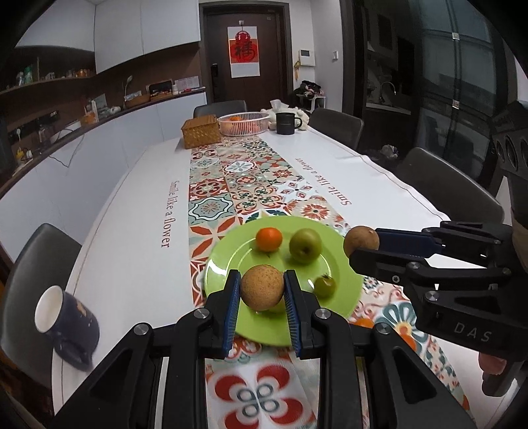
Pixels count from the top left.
<question>Which object would measure longer with a ruler, the small green fruit seen at (x=325, y=285) or the green apple seen at (x=306, y=245)?</question>
<answer>green apple</answer>
<question>To place the small green fruit seen at (x=325, y=285) at the white basket seen at (x=244, y=124), which direction across the image would it travel, left or right?</question>
<answer>left</answer>
<question>left or right: which way does the white basket seen at (x=244, y=124) go to reach the darker brown pear seen at (x=360, y=240)?</question>
<answer>right</answer>
<question>Work out the camera-relative left/right, up/down and forward/back move that takes the green apple seen at (x=306, y=245) to the spot where the small green fruit seen at (x=325, y=285) is. [m] Round it. Positive means left and up and forward.</question>
<answer>[-0.02, -0.05, -0.04]</answer>
<question>For reaching the light brown pear seen at (x=262, y=287), does the woven box seen at (x=201, y=132) go up or down in the picture?</question>
<answer>down</answer>
